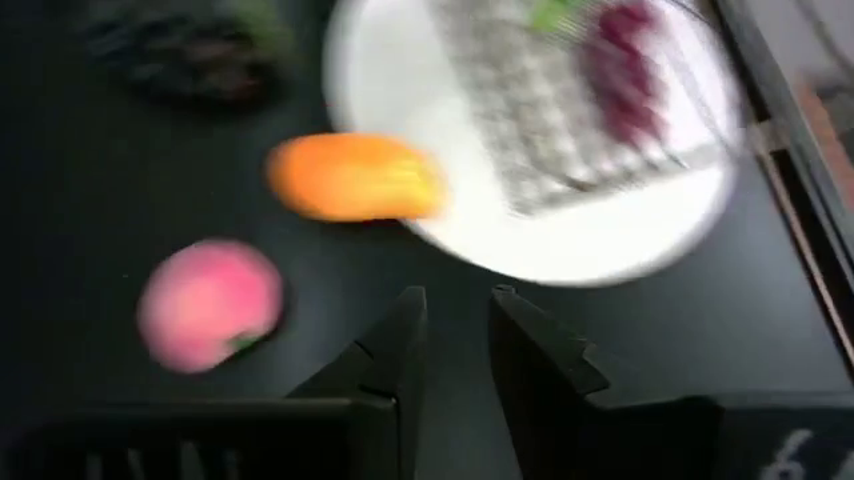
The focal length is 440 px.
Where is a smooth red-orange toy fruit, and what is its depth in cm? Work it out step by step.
Pixel: (348, 178)
Edges: (356, 134), (356, 220)
Span in pixels = 220 - 134 = 86 px
Physical span ~ 6.2 cm
Depth = focal length * physical span / span in pixels = 440 * 6.2 / 86 = 31.7 cm
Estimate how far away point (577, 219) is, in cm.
35.6
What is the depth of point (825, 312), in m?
0.361
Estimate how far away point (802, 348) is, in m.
0.350
